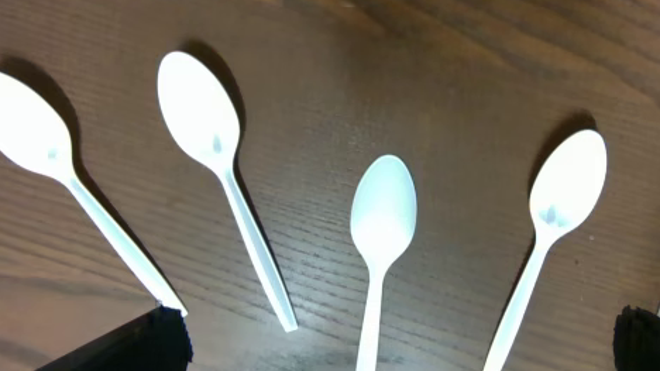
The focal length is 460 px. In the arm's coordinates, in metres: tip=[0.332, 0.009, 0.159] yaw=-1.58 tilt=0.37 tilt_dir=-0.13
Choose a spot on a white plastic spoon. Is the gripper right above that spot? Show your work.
White plastic spoon: pixel (384, 206)
Spot straight below the gripper: (380, 206)
Gap right in the picture ≈ 0.002 m
Gap up in the picture ≈ -0.001 m
Picture right, in the arm's axes = (cos(yaw), sin(yaw)) = (cos(-1.58), sin(-1.58)) = (-0.009, -1.000)
Picture up, in the arm's axes = (-sin(yaw), cos(yaw)) = (1.000, -0.009)
Move = gap right × picture right + gap up × picture up = 0.002 × (-0.009, -1.000) + (-0.001) × (1.000, -0.009) = (-0.001, -0.002) m
Target = tip + move = (0.332, 0.009) + (-0.001, -0.002) = (0.331, 0.007) m
Length of the move = √((-0.001)² + (-0.002)²) = 0.002 m
Lined up (within 0.02 m)? 0.002 < 0.02, so yes
